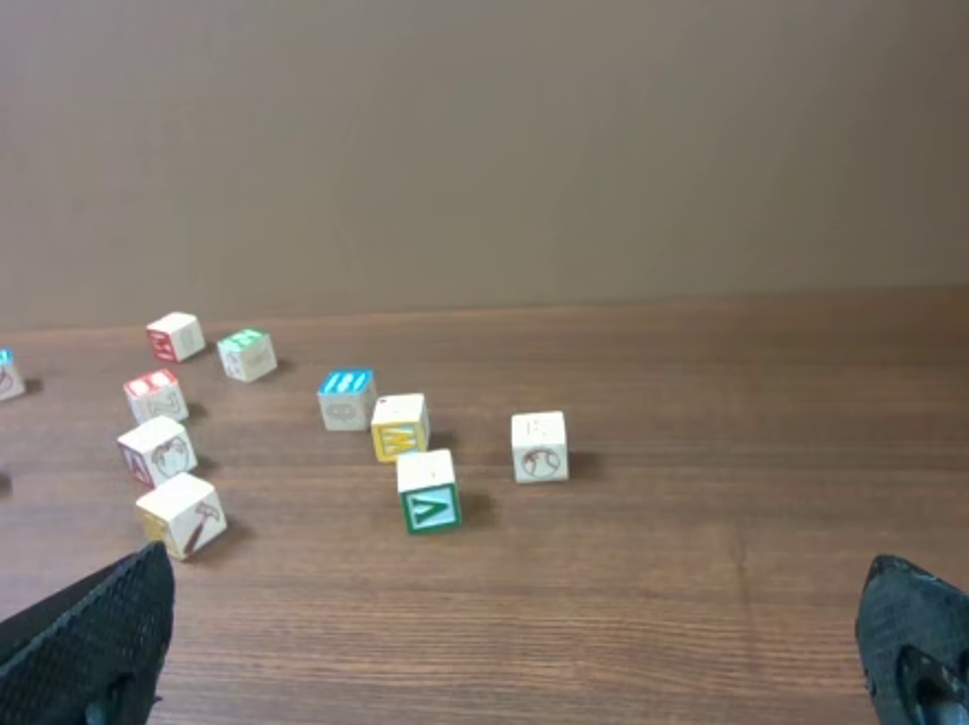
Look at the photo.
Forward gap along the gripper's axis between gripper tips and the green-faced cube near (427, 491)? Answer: 22.8 centimetres.
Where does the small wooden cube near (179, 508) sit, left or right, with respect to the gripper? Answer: Left.
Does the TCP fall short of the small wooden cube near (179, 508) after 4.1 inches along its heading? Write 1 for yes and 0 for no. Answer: 1
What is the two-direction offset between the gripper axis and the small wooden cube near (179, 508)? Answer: Left: 17.6 centimetres and down: 16.7 centimetres.
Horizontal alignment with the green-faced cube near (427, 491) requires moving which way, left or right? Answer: Left.
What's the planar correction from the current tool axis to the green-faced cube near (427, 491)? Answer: Left: 4.8 centimetres and down: 15.9 centimetres.
